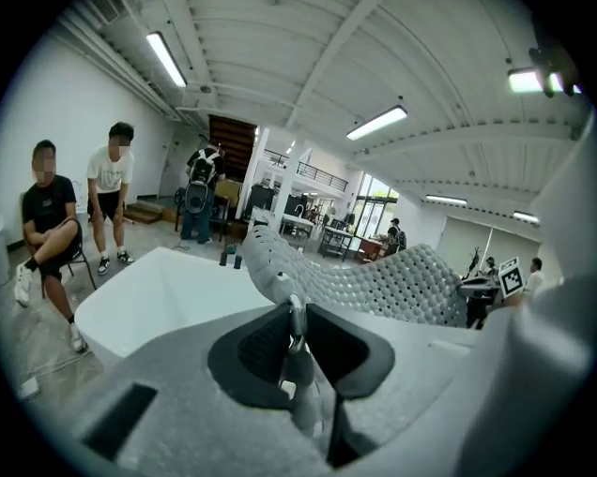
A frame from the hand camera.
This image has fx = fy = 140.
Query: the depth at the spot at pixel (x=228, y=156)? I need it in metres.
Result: Roughly 3.457 m
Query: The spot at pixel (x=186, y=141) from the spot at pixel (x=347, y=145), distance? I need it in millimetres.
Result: Roughly 4635 mm
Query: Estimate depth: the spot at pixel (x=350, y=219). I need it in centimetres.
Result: Roughly 582.4 cm
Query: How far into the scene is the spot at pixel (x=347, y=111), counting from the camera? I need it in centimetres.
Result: Roughly 177.9 cm
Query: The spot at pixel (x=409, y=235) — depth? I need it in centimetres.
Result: Roughly 485.8 cm
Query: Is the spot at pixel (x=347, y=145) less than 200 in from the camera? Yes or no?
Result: Yes
